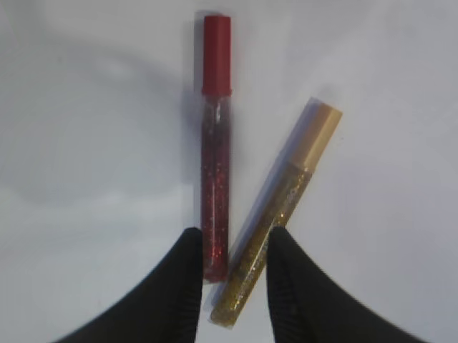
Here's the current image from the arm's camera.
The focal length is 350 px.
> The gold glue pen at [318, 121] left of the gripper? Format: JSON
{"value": false}
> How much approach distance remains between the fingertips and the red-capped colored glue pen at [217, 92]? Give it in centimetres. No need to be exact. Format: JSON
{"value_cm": 6}
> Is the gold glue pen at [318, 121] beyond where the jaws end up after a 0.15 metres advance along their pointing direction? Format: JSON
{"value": false}
